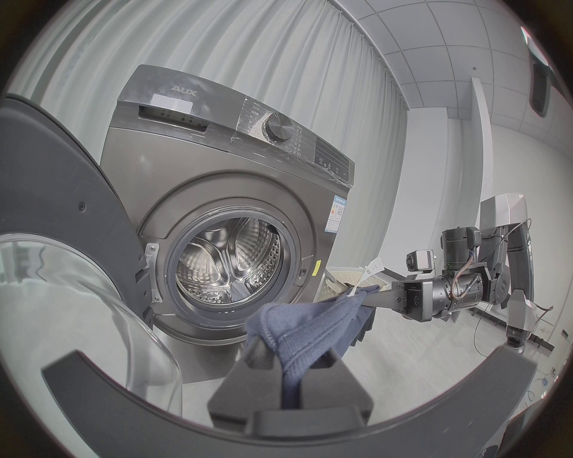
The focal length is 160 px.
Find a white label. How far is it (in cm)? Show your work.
Pixel: (339, 202)
Edges: (330, 232), (341, 197)
Size in pixels = √((341 − 330)² + (232 − 197)²) = 37 px
Physical size ≈ 11.3 cm
Distance = focal length × physical size ÷ size in pixels = 160 × 11.3 ÷ 37 = 48.9 cm
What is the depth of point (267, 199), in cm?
33.6
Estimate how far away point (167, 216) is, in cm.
23.3
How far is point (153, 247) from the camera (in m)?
0.227
